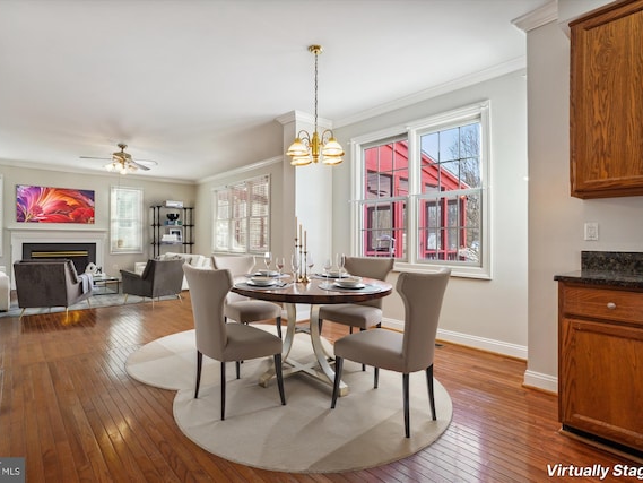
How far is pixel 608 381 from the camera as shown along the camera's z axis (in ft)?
6.30

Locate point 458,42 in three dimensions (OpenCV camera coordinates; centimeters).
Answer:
(113, -165, 303)

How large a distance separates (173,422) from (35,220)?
7420 mm

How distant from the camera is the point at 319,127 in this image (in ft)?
16.3

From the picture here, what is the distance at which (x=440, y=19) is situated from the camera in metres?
2.72

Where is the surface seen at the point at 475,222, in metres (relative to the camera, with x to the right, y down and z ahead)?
(1.56, -0.20, 3.73)

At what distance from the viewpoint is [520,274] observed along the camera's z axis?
132 inches

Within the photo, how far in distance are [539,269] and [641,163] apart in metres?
0.94

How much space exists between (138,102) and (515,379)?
15.5 feet

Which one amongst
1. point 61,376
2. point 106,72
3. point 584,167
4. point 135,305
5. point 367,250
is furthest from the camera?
point 135,305

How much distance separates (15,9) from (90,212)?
254 inches

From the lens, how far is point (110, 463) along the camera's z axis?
175 centimetres

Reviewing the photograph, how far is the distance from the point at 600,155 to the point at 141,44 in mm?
3402

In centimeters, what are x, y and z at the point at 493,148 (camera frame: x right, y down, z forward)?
(164, -89, 351)

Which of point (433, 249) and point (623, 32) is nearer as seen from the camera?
point (623, 32)

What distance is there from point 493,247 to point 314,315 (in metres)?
1.89

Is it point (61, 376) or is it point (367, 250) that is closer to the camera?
point (61, 376)

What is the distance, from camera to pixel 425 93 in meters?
3.99

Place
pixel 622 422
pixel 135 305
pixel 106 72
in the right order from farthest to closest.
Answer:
1. pixel 135 305
2. pixel 106 72
3. pixel 622 422

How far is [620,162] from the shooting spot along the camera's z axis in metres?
2.13

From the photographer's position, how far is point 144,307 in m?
5.70

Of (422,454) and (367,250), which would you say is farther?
(367,250)

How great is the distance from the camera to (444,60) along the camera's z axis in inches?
131
